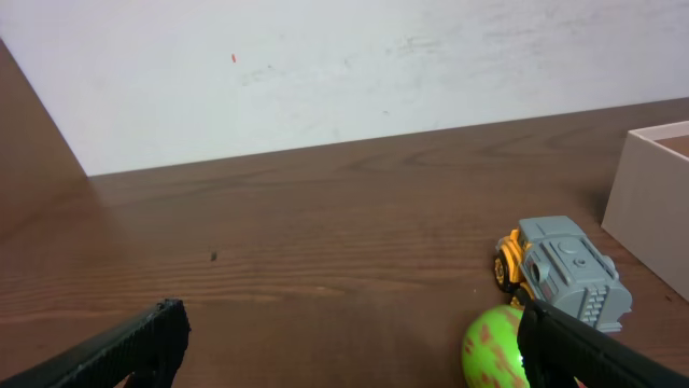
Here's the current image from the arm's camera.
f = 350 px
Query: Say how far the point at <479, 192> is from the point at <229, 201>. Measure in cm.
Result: 33.8cm
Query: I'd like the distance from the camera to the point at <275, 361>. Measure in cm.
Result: 27.2cm
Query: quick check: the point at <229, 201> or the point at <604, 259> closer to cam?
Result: the point at <604, 259>
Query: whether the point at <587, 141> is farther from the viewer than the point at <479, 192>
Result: yes
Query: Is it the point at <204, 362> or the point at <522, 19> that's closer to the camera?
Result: the point at <204, 362>
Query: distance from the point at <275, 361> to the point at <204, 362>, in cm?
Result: 6.0cm
